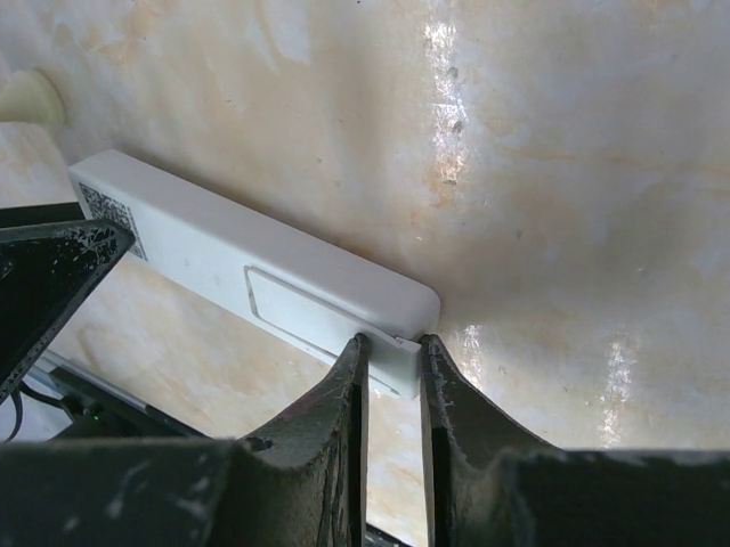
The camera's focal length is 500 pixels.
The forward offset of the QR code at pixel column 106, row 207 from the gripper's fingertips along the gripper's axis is 5.7 centimeters.
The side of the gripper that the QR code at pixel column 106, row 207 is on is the left.
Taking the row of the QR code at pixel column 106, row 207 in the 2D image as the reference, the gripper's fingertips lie below it.
